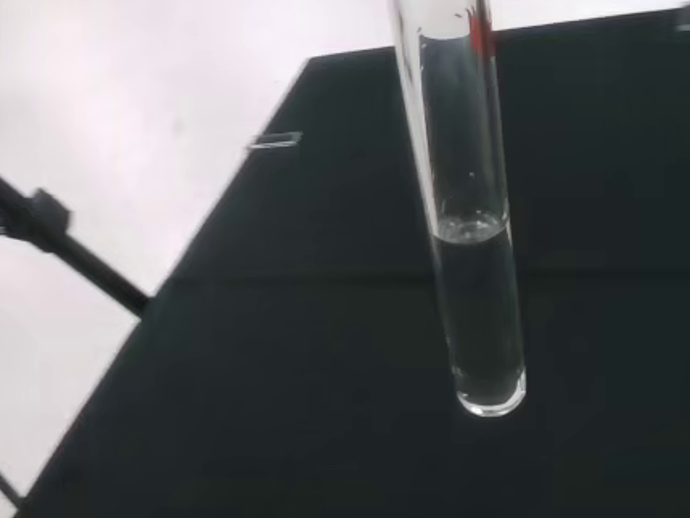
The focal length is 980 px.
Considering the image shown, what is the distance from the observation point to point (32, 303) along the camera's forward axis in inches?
74.16

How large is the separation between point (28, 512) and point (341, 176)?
1.158ft

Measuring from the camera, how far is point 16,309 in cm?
188.1

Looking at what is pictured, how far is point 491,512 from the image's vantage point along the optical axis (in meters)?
0.484

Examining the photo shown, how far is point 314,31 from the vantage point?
2.318m

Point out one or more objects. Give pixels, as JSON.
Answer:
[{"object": "test tube", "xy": [467, 209]}]

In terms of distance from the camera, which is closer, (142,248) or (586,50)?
(586,50)

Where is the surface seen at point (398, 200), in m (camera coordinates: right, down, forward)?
(0.039, -0.044, 0.729)

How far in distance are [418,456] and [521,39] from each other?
0.485m

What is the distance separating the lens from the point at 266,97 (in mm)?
2139

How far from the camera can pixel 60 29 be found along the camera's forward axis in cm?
286.3

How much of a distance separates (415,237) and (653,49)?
10.93 inches

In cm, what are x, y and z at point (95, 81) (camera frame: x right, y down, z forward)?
(-63.4, -45.3, 248.8)

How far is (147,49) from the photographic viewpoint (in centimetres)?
255.4

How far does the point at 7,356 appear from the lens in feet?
5.796

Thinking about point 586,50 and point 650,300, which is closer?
point 650,300

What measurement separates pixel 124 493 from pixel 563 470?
0.246 m

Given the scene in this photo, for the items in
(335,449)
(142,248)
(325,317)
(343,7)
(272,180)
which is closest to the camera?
(335,449)
